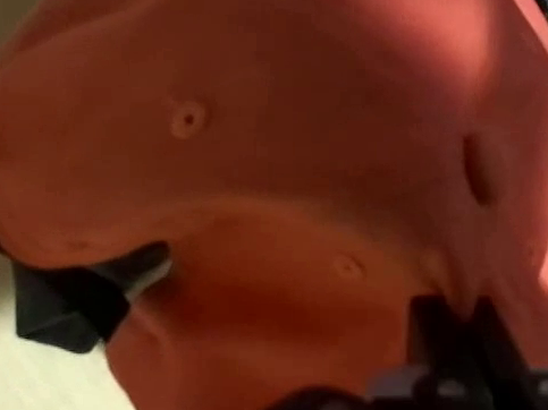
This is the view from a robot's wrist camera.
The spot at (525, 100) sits seventeen centimetres from the camera.
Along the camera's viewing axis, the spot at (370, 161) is sixteen centimetres out.
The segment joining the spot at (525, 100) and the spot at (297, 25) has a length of five centimetres.
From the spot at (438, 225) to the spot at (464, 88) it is three centimetres.
